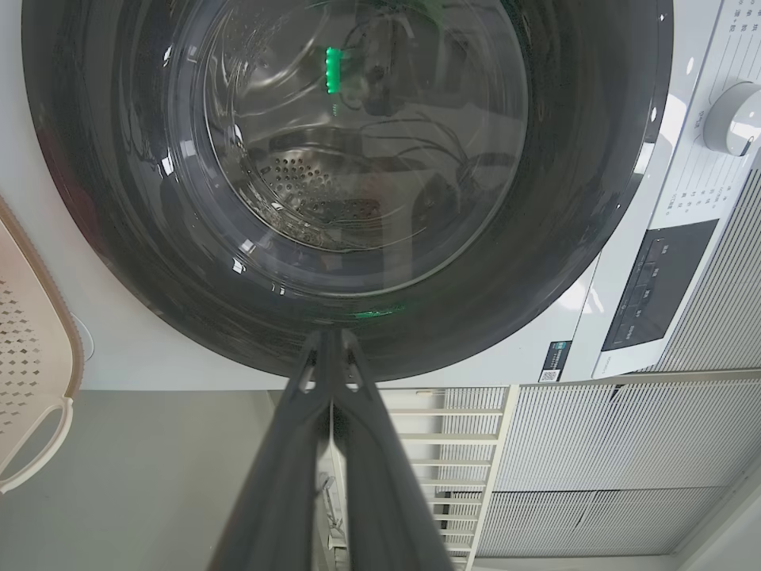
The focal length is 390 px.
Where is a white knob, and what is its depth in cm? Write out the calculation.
Position in the image: (743, 116)
Opposite edges: (733, 155), (751, 82)
Size in the image = √((751 − 733)² + (155 − 82)²) = 75 px
True size ≈ 5.9 cm
Distance = focal length × true size ÷ size in the image = 390 × 5.9 ÷ 75 = 30.7 cm
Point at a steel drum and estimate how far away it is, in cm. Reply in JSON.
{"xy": [315, 183], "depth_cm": 41.8}
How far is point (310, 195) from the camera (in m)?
0.424
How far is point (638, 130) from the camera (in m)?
0.288
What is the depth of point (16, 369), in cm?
44.5
